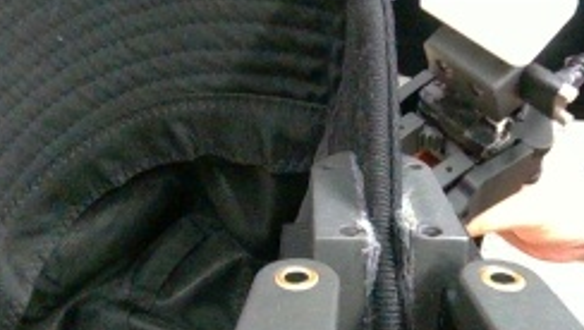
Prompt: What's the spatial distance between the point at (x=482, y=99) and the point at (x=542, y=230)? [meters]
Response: Approximately 0.087 m.

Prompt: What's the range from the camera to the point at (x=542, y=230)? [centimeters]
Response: Approximately 25.7 cm.

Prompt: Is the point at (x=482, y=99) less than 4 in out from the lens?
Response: No.

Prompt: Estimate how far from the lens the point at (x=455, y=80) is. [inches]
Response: Approximately 8.9 in.

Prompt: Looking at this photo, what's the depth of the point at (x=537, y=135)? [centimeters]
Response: Approximately 22.2 cm.

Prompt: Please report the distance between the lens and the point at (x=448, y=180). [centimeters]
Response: Approximately 21.8 cm.

